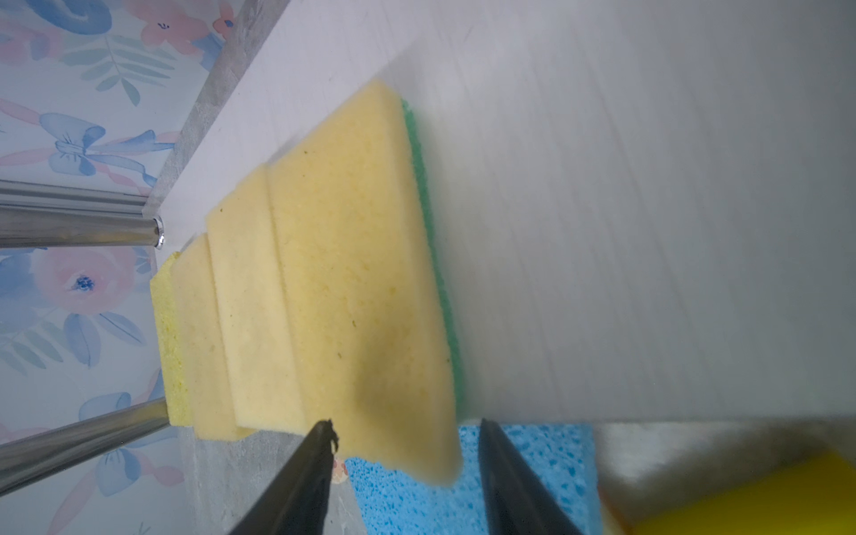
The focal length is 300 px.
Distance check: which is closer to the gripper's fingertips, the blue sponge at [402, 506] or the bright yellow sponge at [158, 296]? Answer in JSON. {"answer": "blue sponge"}
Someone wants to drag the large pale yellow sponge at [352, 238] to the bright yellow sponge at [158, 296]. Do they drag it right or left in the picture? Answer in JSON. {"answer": "left"}
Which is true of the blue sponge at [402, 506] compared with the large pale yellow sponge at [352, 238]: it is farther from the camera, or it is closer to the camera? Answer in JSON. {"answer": "farther"}
